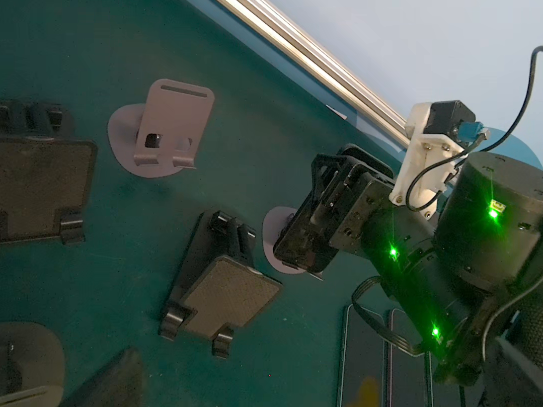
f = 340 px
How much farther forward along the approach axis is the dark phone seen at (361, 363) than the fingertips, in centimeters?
22.2 centimeters

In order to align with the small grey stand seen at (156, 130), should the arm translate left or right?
Left

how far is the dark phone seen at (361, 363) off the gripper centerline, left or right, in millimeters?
Right: 68 millimeters

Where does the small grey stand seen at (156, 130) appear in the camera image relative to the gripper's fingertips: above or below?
Above

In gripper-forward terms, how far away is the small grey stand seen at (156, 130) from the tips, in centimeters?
23.4 centimeters

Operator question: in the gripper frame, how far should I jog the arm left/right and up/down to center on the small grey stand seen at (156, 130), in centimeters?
Left: 14.1 centimeters, down: 2.8 centimeters

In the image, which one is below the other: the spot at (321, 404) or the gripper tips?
The spot at (321, 404)

